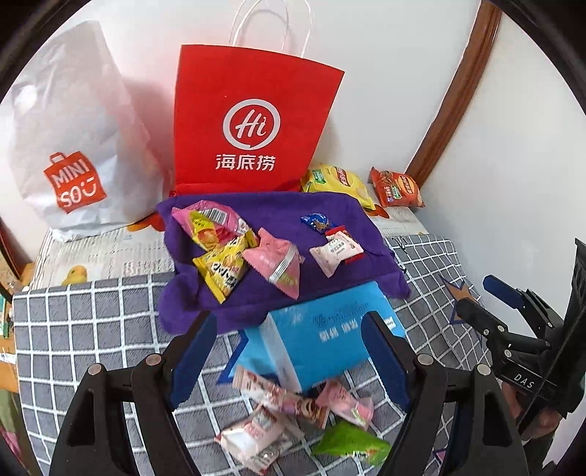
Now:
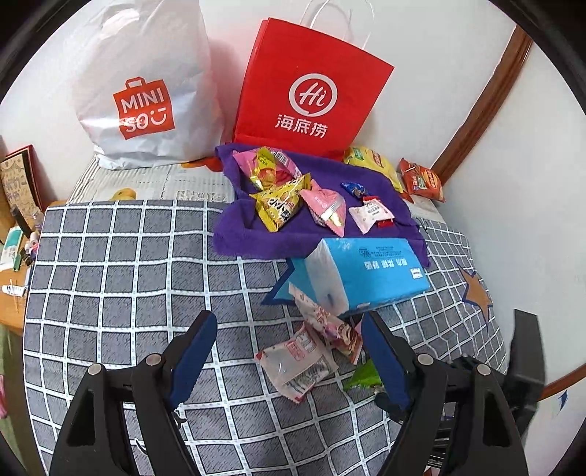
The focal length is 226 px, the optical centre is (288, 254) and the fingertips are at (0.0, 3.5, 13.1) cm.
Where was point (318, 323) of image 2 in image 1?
[272, 405]
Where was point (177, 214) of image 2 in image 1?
[123, 294]
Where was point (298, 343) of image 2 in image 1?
[255, 424]
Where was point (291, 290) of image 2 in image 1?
[236, 379]
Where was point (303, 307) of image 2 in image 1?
[251, 394]
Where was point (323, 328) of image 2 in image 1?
[278, 409]
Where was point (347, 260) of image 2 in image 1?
[297, 337]
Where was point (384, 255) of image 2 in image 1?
[344, 316]
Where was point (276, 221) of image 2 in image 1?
[222, 289]
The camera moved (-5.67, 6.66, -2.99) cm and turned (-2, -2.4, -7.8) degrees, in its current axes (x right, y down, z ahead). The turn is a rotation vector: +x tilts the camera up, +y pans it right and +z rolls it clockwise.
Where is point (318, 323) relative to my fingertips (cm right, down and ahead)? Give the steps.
Same point in image 1: (272, 405)
Lens distortion: too large to triangulate
Depth by eye: about 21.8 cm
Right of the camera: about 2.9 cm
Down from the camera: about 7.0 cm
From the fingertips = (right, down, depth) - fingertips = (2.9, 7.0, 21.8) - (0.0, 3.5, 13.1) = (2.9, 3.5, 8.7) cm
Between the fingers? no
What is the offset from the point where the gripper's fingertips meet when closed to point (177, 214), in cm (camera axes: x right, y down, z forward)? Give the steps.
Same point in image 1: (123, 294)
Lens distortion: too large to triangulate
Depth by eye: about 26.2 cm
Right of the camera: about -14.4 cm
Down from the camera: about -5.2 cm
From the fingertips = (right, down, depth) - fingertips = (-14.4, -5.2, 26.2) - (0.0, 3.5, 13.1) = (-14.4, -8.7, 13.1) cm
Between the fingers? no
